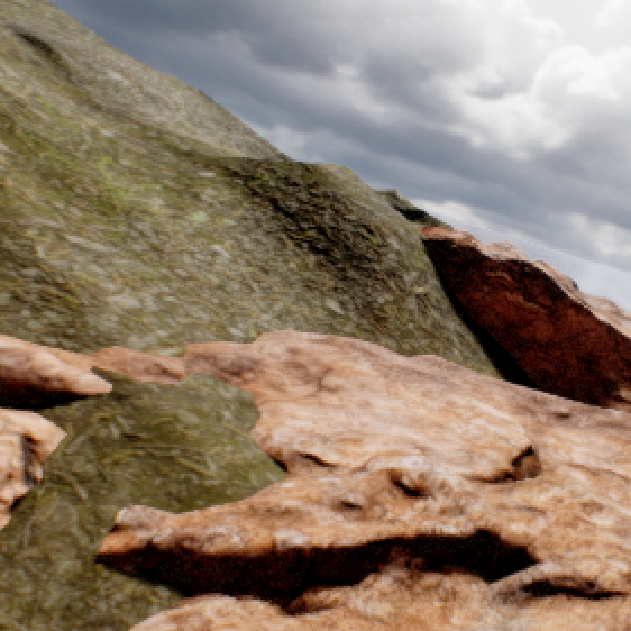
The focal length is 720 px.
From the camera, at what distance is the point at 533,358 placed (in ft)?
181

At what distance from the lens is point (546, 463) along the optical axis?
3483 cm

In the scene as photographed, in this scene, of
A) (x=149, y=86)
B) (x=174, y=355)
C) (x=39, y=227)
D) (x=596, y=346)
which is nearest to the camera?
(x=174, y=355)

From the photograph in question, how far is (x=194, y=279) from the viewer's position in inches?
1581

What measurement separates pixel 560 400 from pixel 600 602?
23482 millimetres

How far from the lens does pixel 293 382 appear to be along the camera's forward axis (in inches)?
1363

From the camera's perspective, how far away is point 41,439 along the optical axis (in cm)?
2496

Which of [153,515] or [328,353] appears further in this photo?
[328,353]

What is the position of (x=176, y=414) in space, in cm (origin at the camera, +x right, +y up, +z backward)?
(-474, -356, -2821)

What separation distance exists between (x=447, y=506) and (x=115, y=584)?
10411mm

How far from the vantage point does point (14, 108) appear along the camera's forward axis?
47738 mm

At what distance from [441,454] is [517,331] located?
92.2ft

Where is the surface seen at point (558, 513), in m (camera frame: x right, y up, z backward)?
(8.74, -7.11, -24.92)

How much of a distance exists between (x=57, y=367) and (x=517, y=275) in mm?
39273

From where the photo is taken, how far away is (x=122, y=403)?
2766 centimetres

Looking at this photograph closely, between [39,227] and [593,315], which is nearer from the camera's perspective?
[39,227]

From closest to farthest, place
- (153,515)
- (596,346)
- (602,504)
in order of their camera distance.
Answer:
(153,515), (602,504), (596,346)

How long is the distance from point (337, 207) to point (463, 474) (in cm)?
2916

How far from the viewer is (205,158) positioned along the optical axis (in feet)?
193

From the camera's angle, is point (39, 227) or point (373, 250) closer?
point (39, 227)

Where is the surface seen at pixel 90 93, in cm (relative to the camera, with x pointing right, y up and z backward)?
(-1881, 1960, -6744)

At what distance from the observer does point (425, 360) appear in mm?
42731

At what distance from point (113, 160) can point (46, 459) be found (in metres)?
28.9
